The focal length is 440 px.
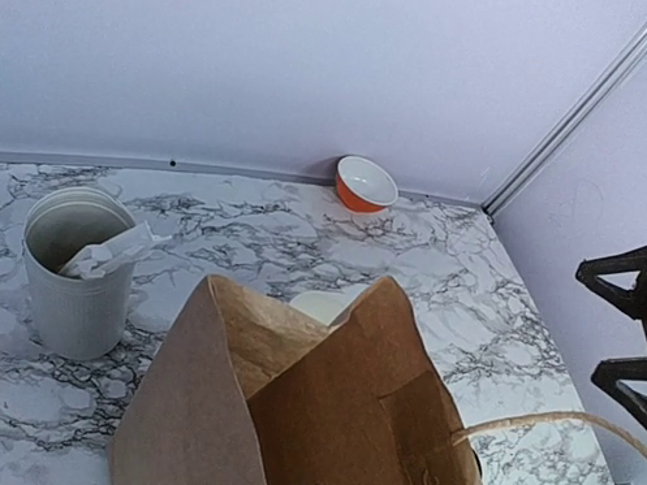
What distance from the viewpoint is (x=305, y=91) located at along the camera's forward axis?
25.55 inches

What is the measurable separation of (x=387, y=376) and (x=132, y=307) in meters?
0.366

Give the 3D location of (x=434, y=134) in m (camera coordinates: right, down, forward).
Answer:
(0.209, -0.205, 0.801)

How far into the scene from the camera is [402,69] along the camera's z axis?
66.1 centimetres

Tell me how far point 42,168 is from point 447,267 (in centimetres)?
69.8

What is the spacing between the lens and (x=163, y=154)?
0.656m

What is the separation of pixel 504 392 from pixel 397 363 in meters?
0.550

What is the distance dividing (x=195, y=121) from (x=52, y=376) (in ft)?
1.361

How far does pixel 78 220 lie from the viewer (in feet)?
1.230

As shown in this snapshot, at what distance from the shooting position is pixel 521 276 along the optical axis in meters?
0.978

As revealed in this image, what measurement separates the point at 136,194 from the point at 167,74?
17.4cm

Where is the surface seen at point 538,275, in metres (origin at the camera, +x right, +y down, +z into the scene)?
(0.498, 0.069, 0.938)

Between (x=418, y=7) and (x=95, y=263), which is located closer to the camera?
(x=95, y=263)

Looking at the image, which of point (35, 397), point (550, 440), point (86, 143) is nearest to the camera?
point (35, 397)

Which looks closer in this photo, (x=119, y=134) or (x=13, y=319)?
(x=13, y=319)

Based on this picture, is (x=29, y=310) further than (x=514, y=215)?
No

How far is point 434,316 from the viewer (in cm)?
69.5

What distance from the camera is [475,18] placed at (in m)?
0.607

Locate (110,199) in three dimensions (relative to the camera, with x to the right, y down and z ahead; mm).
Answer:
(-195, -42, 371)

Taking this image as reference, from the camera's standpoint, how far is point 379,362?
0.219 m

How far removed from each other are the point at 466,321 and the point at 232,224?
42.3 cm

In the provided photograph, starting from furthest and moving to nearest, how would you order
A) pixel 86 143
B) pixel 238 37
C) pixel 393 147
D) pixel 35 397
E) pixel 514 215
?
pixel 514 215
pixel 393 147
pixel 86 143
pixel 238 37
pixel 35 397

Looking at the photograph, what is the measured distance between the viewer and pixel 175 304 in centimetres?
50.4
